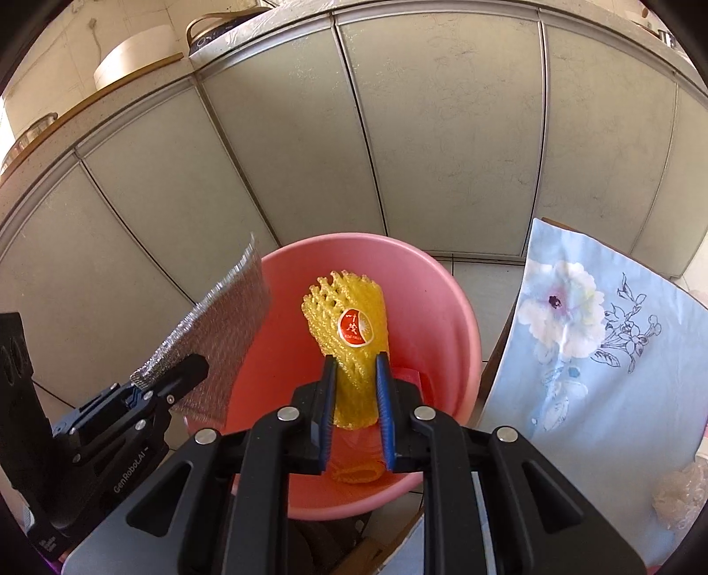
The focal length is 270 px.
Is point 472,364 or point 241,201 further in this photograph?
point 241,201

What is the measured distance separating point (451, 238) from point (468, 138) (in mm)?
297

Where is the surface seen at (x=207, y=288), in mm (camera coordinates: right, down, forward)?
(-373, -9, 620)

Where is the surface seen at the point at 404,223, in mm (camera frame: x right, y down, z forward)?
(134, -185, 715)

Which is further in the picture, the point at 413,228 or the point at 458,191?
the point at 413,228

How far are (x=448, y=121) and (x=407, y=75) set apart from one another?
0.127 meters

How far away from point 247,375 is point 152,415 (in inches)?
5.73

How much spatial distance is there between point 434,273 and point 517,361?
8.7 centimetres

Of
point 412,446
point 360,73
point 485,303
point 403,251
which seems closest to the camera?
point 412,446

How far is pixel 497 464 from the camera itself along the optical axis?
5.6 centimetres

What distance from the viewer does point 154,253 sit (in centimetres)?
45.8

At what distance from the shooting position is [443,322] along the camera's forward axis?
0.645 ft

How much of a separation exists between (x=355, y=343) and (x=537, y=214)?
2.196 feet

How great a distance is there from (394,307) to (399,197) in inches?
18.29

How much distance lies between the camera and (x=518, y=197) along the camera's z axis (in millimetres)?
540

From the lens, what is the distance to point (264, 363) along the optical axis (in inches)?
10.53

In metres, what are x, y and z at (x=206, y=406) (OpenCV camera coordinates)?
(-0.107, 0.083, 0.163)

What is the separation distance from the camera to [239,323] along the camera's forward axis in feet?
0.580

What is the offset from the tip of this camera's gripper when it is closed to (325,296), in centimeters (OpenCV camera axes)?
(-1.7, -3.4, 1.1)

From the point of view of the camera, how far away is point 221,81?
45.0 centimetres

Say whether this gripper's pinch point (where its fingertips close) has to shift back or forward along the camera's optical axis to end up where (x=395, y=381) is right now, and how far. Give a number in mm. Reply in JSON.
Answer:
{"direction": "back", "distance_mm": 30}

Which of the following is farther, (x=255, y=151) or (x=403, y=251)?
(x=255, y=151)

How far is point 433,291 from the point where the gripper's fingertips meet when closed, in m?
0.100

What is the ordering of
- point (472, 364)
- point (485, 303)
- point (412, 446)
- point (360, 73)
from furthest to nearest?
point (485, 303) → point (360, 73) → point (472, 364) → point (412, 446)

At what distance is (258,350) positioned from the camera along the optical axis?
0.847 feet

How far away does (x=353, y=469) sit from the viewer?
0.830ft

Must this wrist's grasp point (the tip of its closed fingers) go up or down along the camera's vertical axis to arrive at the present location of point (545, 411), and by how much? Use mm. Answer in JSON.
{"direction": "down", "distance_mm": 33}
